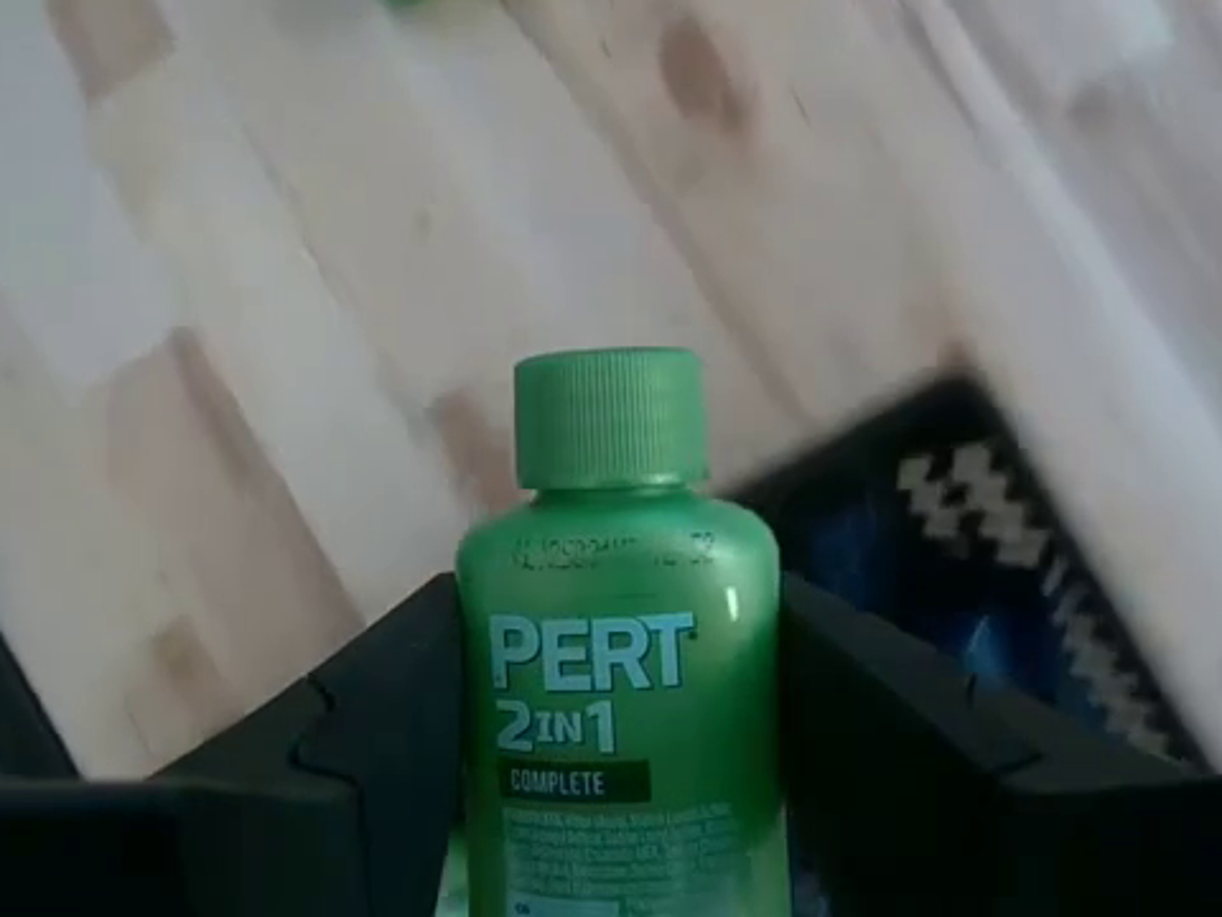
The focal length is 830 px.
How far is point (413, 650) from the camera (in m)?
0.079
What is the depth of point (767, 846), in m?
0.086
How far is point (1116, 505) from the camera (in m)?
0.210
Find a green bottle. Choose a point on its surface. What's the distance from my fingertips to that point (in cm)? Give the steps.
Where the fingertips would meet: at (628, 600), depth ≈ 10.9 cm
Green bottle: at (617, 576), depth ≈ 8.4 cm
Ahead = object depth - fingertip depth = 8.4 - 10.9 = -2.5 cm
Right of the fingertips ≈ -0.4 cm
Down from the fingertips ≈ -0.7 cm
Straight-line distance = sqrt(ahead^2 + right^2 + down^2) = sqrt((-2.5)^2 + (-0.4)^2 + (-0.7)^2) = 2.6 cm
